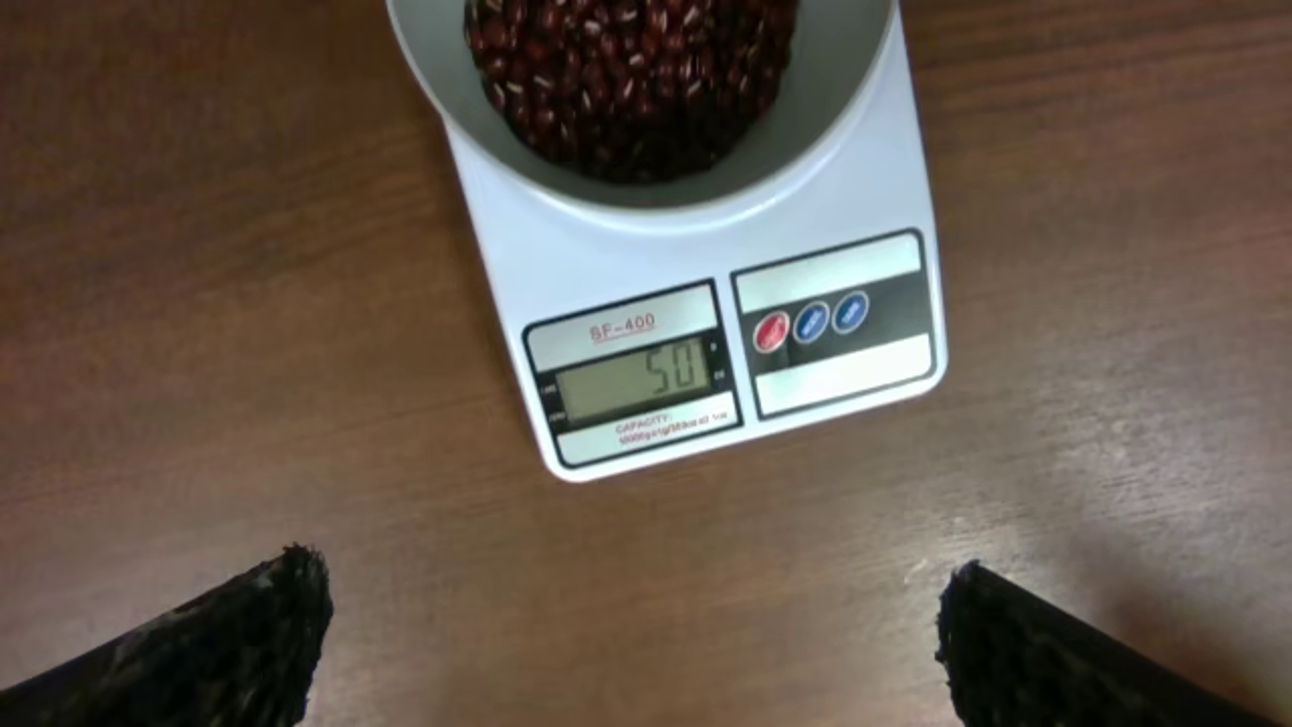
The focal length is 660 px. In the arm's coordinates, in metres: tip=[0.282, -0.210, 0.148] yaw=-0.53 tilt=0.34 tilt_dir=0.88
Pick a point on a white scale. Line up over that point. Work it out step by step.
White scale: at (701, 340)
Spot straight below the gripper: (623, 412)
Error right in the picture: about 0.027 m
Error up in the picture: about 0.026 m
Picture right, in the arm's axes = (cos(yaw), sin(yaw)) = (cos(-0.53), sin(-0.53)) = (0.863, -0.506)
Picture up, in the arm's axes = (-sin(yaw), cos(yaw)) = (0.506, 0.863)
Move = error right * picture right + error up * picture up = 0.027 * (0.863, -0.506) + 0.026 * (0.506, 0.863) = (0.036, 0.009) m
New position = tip + move = (0.282, -0.210) + (0.036, 0.009) = (0.318, -0.201) m
Distance to move = sqrt(0.036^2 + 0.009^2) = 0.037 m
Already lined up (within 0.02 m)? 0.037 >= 0.02, so no
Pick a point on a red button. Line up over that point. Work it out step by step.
Red button: at (774, 326)
Spot straight below the gripper: (623, 412)
Error right in the picture: about 0.053 m
Error up in the picture: about 0.031 m
Picture right, in the arm's axes = (cos(yaw), sin(yaw)) = (cos(-0.53), sin(-0.53)) = (0.863, -0.506)
Picture up, in the arm's axes = (-sin(yaw), cos(yaw)) = (0.506, 0.863)
Move = error right * picture right + error up * picture up = 0.053 * (0.863, -0.506) + 0.031 * (0.506, 0.863) = (0.061, 0.000) m
New position = tip + move = (0.282, -0.210) + (0.061, 0.000) = (0.343, -0.210) m
Distance to move = sqrt(0.061^2 + 0.000^2) = 0.061 m
Already lined up (within 0.02 m)? 0.061 >= 0.02, so no
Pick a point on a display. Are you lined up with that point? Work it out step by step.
Display: at (661, 372)
Spot straight below the gripper: (623, 412)
Error right in the picture: about 0.013 m
Error up in the picture: about 0.015 m
Picture right, in the arm's axes = (cos(yaw), sin(yaw)) = (cos(-0.53), sin(-0.53)) = (0.863, -0.506)
Picture up, in the arm's axes = (-sin(yaw), cos(yaw)) = (0.506, 0.863)
Move = error right * picture right + error up * picture up = 0.013 * (0.863, -0.506) + 0.015 * (0.506, 0.863) = (0.019, 0.006) m
New position = tip + move = (0.282, -0.210) + (0.019, 0.006) = (0.301, -0.204) m
Distance to move = sqrt(0.019^2 + 0.006^2) = 0.01992 m
Lined up (within 0.02 m)? 0.01992 < 0.02, so yes
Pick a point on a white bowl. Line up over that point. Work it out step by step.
White bowl: at (792, 140)
Spot straight below the gripper: (623, 412)
Error right in the picture: about 0.042 m
Error up in the picture: about 0.083 m
Picture right, in the arm's axes = (cos(yaw), sin(yaw)) = (cos(-0.53), sin(-0.53)) = (0.863, -0.506)
Picture up, in the arm's axes = (-sin(yaw), cos(yaw)) = (0.506, 0.863)
Move = error right * picture right + error up * picture up = 0.042 * (0.863, -0.506) + 0.083 * (0.506, 0.863) = (0.078, 0.050) m
New position = tip + move = (0.282, -0.210) + (0.078, 0.050) = (0.360, -0.160) m
Distance to move = sqrt(0.078^2 + 0.050^2) = 0.093 m
Already lined up (within 0.02 m)? 0.093 >= 0.02, so no
